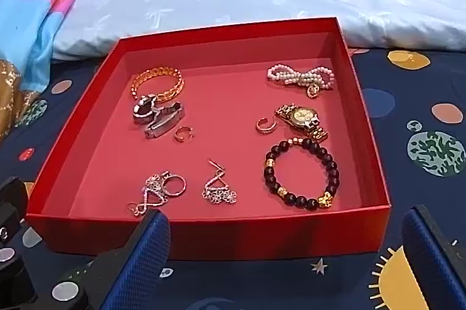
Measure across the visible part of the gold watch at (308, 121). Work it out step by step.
Physical span ≈ 4.7 cm
Endpoints: (282, 105), (327, 133)
Apparent span = √((327 - 282)² + (133 - 105)²) = 53 px
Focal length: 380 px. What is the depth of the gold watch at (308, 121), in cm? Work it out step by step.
Distance from the camera = focal length × physical span / apparent span = 380 × 4.7 / 53 = 33.7 cm
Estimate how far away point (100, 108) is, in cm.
33.0
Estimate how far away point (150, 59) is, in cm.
39.3
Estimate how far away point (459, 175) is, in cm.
26.9
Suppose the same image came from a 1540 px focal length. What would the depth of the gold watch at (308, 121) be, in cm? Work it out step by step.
Distance from the camera = focal length × physical span / apparent span = 1540 × 4.7 / 53 = 136.6 cm
